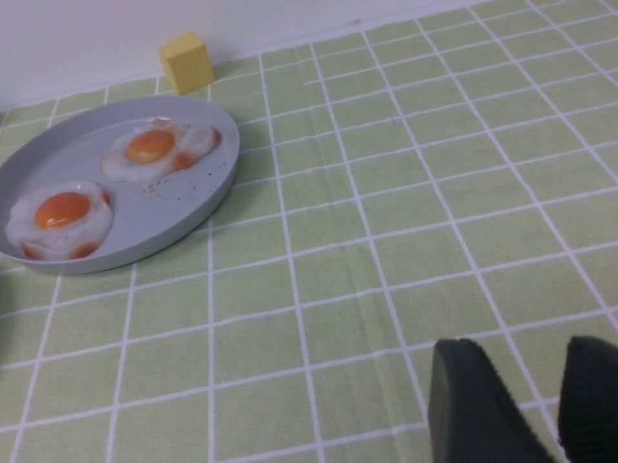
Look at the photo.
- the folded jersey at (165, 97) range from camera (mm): not in frame
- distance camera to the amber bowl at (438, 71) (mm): not in frame
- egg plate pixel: (183, 212)
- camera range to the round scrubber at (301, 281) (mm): no round scrubber in view
